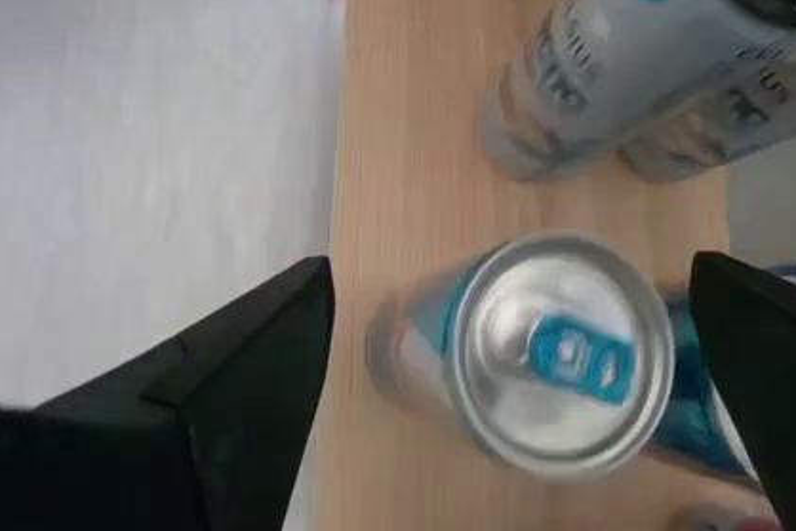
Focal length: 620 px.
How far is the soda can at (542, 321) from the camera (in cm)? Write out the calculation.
Actual size ≈ 5.1 cm
Edge pixels: (476, 440), (589, 239)
Apparent size = sqrt((589 - 476)^2 + (440 - 239)^2) = 231 px
Distance from the camera = focal length * actual size / apparent size = 620 * 5.1 / 231 = 13.7 cm
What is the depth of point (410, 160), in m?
0.277
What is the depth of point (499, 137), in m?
0.268
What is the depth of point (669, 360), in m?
0.140
